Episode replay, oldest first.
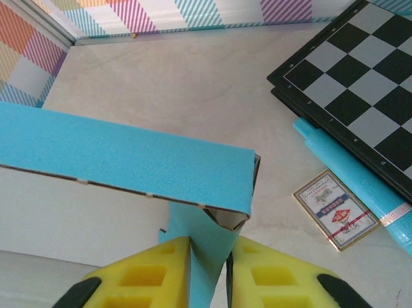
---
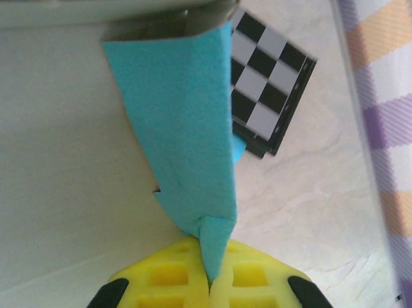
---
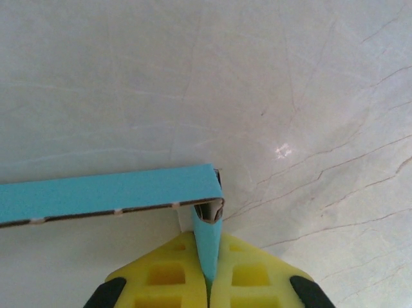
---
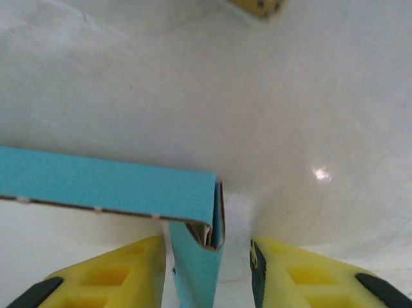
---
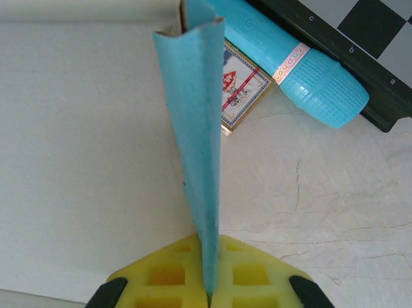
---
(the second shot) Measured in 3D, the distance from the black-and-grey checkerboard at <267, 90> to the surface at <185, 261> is 0.342 meters.
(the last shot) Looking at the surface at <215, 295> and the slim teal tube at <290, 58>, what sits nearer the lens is the surface at <215, 295>.
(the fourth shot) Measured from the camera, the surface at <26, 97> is 0.077 meters away.
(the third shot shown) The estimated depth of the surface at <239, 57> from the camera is 0.073 meters.
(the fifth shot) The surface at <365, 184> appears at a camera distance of 0.228 meters.
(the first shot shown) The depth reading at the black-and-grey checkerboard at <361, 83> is 0.332 meters.
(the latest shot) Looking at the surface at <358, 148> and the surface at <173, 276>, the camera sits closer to the surface at <173, 276>.
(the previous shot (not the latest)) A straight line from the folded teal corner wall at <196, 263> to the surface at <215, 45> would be 0.069 meters long.
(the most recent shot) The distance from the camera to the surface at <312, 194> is 0.227 meters.
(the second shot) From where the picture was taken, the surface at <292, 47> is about 0.395 meters away.
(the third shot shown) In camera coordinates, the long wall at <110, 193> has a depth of 0.068 meters.
